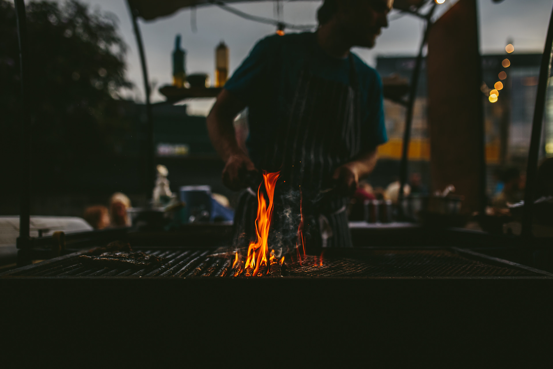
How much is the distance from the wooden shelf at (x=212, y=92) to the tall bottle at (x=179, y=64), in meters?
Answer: 0.24 m
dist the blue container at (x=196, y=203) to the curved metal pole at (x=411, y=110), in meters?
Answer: 1.19 m
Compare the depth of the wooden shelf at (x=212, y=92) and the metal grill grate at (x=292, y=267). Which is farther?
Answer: the wooden shelf
